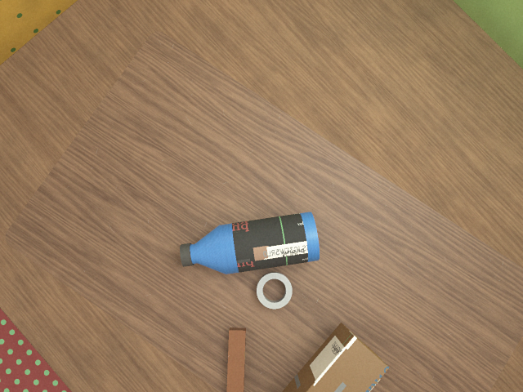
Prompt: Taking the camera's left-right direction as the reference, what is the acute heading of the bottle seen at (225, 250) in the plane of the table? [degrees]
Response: 8

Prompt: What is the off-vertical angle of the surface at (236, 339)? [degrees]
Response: 90

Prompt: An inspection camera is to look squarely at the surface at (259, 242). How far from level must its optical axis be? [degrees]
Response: 86

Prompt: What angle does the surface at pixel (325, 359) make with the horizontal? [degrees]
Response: 90

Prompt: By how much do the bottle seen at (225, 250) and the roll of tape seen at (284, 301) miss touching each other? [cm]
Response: 1

